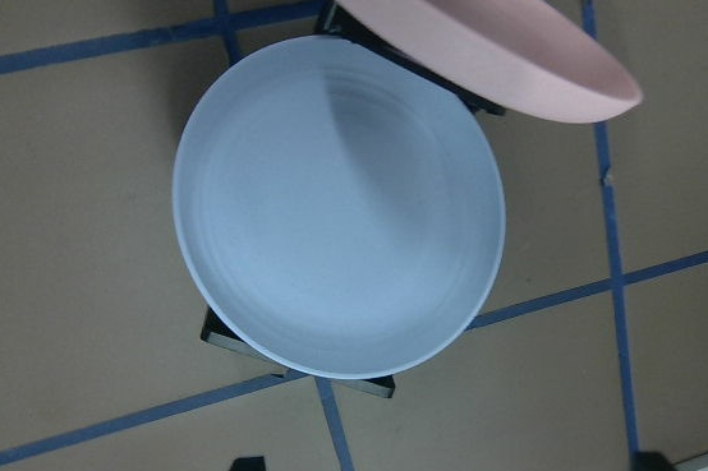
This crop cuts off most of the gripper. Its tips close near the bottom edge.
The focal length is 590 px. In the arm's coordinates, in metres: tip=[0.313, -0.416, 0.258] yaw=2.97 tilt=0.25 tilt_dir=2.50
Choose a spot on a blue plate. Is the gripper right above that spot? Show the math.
Blue plate: at (339, 224)
Where the gripper would land: (338, 270)
Offset right in the picture ≈ 0.003 m
Offset up in the picture ≈ 0.029 m
Picture right, in the arm's axes = (cos(yaw), sin(yaw)) = (cos(2.97), sin(2.97)) = (-0.985, 0.171)
Picture up, in the arm's axes = (-sin(yaw), cos(yaw)) = (-0.171, -0.985)
Move = offset right · picture right + offset up · picture up = 0.003 · (-0.985, 0.171) + 0.029 · (-0.171, -0.985) = (-0.008, -0.028) m
Goal = tip + move = (0.313, -0.416) + (-0.008, -0.028) = (0.305, -0.444) m
Distance to move = √((-0.008)² + (-0.028)²) = 0.029 m
Lined up (within 0.02 m)? 0.029 ≥ 0.02, so no
